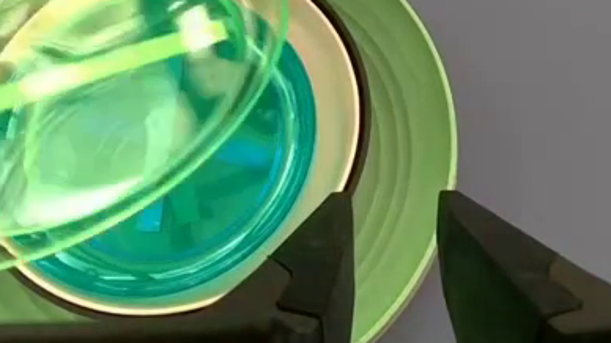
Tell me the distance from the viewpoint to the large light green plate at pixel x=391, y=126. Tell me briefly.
Estimated at 10.4 inches.
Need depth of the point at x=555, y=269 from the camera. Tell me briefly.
Depth: 2.7 inches.
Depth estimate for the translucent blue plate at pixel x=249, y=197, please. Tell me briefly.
Looks like 10.3 inches.
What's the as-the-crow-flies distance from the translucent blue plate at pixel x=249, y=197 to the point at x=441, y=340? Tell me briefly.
I'd say 4.8 inches.
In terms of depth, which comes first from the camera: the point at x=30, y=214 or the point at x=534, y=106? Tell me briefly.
Going with the point at x=30, y=214.
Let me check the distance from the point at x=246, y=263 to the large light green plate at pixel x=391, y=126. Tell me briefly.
4.0 inches or so.
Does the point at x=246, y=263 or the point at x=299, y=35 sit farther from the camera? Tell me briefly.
I'd go with the point at x=299, y=35.
